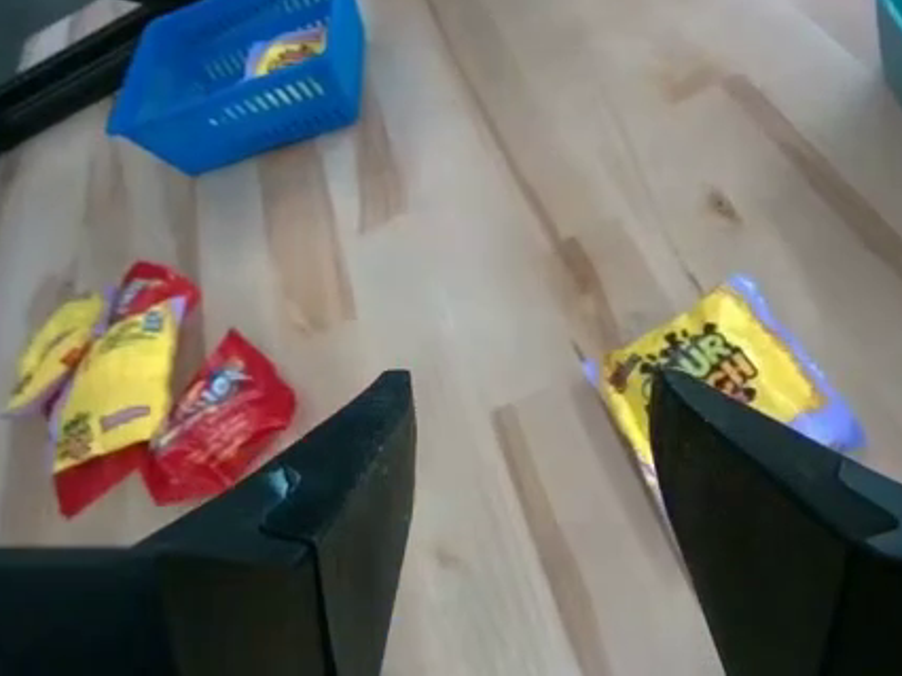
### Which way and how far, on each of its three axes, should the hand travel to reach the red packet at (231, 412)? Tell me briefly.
That's 5.0 inches left, 4.2 inches down and 7.0 inches forward.

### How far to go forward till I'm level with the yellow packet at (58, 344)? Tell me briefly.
9.2 inches or so.

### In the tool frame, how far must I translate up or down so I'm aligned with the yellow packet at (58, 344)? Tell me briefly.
Move the gripper 3.9 inches down.

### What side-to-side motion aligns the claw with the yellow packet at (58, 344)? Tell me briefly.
I'd say 9.4 inches left.

